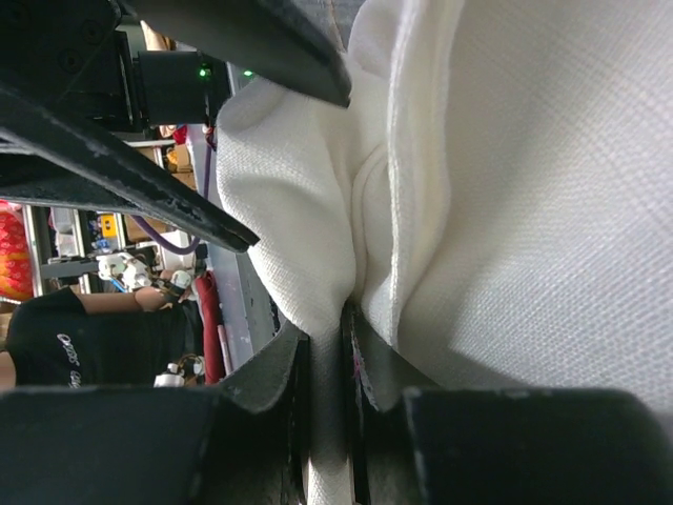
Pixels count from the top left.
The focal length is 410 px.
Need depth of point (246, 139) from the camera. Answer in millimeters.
105 millimetres
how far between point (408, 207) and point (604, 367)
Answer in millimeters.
49 millimetres
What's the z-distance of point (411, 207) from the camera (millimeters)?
95 millimetres
